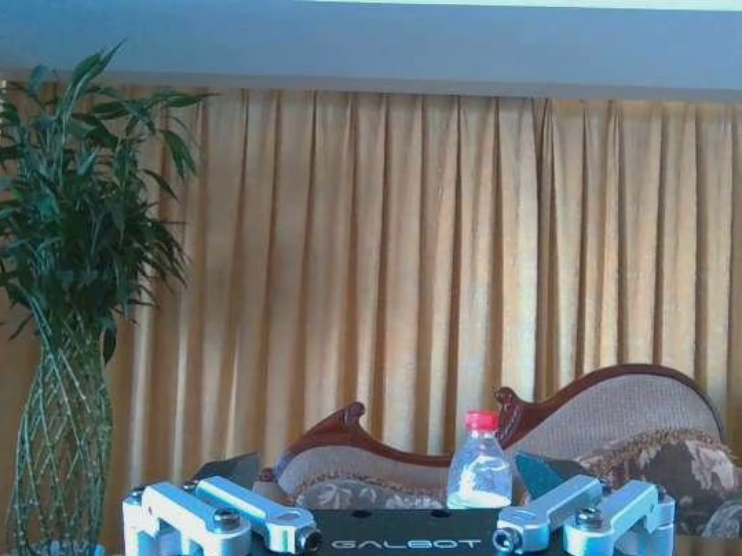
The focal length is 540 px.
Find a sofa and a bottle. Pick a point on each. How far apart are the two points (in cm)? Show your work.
Sofa: pixel (566, 446), depth ≈ 193.2 cm
Bottle: pixel (479, 464), depth ≈ 54.3 cm
Gap across the image ≈ 66.9 cm
Depth gap = 193.2 - 54.3 = 138.9 cm
Total distance = sqrt(gap across the image^2 + depth gap^2) = sqrt(66.9^2 + 138.9^2) = 154.2 cm
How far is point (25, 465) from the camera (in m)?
1.83
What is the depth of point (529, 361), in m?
2.50
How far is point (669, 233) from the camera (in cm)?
261.1
